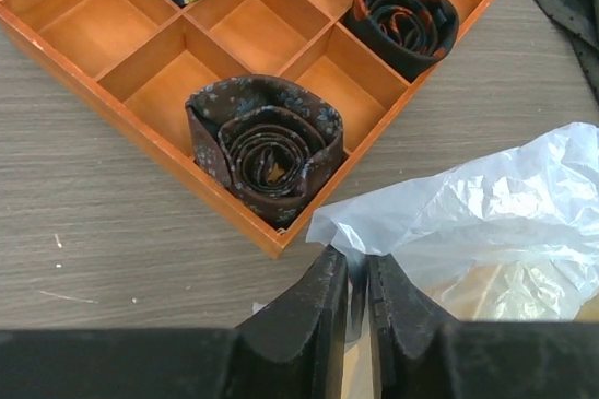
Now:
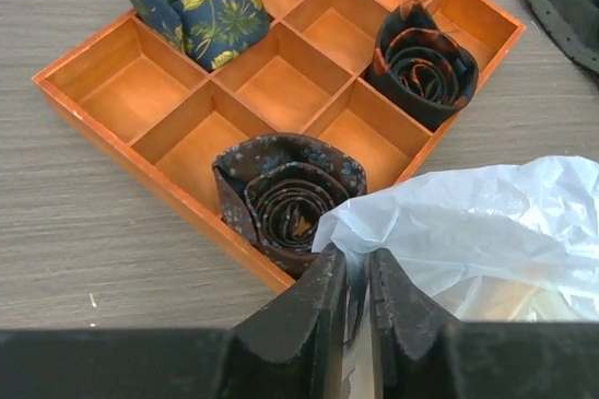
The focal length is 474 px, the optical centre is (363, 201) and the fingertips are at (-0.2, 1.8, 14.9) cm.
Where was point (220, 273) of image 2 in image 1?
[191, 217]
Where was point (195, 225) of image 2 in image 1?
[165, 168]
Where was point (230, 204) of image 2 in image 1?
[203, 146]
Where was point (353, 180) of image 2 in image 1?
[329, 127]
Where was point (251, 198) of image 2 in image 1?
[225, 141]
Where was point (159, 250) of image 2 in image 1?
[127, 192]
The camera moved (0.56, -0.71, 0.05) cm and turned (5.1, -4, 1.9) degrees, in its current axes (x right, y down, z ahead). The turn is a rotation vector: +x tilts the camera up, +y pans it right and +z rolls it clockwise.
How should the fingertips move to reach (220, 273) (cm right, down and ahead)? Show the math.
Same point in image 1: (191, 217)
Lens distortion: small
With the camera's turn undone = (191, 217) rotated by (-5.1, 4, -1.9) degrees = (228, 264)
Shift in y = 264 - 273 = -9 px, too small to triangulate
Depth by eye ≈ 36.5 cm
Right of the camera = (x - centre x) × depth / focal length = (220 - 363) × 36.5 / 474 = -11.0 cm
Down from the camera = (y - centre y) × depth / focal length = (273 - 201) × 36.5 / 474 = 5.5 cm
Offset = (right, down, depth) - fingertips = (-11.0, 5.5, 36.5) - (-0.2, 1.8, 14.9) = (-10.8, 3.7, 21.6) cm
Would closing now pinch that exact spot? no
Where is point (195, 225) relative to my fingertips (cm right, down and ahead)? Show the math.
Same point in image 1: (165, 168)
Lens distortion: small
With the camera's turn undone = (165, 168) rotated by (-5.1, 4, -1.9) degrees = (203, 216)
Shift in y = 216 - 225 = -9 px, too small to triangulate
Depth by eye ≈ 36.6 cm
Right of the camera = (x - centre x) × depth / focal length = (195 - 363) × 36.6 / 474 = -13.0 cm
Down from the camera = (y - centre y) × depth / focal length = (225 - 201) × 36.6 / 474 = 1.9 cm
Offset = (right, down, depth) - fingertips = (-13.0, 1.9, 36.6) - (-0.2, 1.8, 14.9) = (-12.8, 0.1, 21.7) cm
Would closing now pinch that exact spot? no
